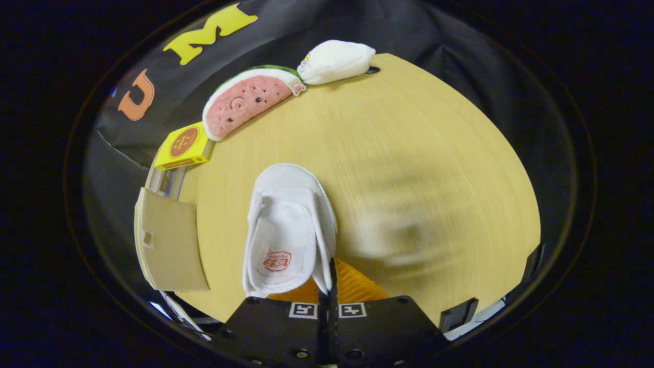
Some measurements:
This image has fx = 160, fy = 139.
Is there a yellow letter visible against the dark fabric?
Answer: Yes, a yellow letter is visible against the dark fabric.
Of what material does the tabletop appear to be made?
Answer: The tabletop appears to be made of light-coloured wood or a wood-effect laminate.
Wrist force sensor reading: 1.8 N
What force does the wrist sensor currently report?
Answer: 1.8 N
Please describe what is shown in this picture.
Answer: A wide-angle view from above a gripper shows a white slipper-like item, a watermelon-slice plush, a white soft-looking object and a yellow box on a pale table, with colourful letters on dark fabric behind them.
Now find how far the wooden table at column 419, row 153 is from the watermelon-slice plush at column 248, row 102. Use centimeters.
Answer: 38.1
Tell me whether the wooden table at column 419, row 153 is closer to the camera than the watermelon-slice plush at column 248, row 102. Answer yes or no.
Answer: yes
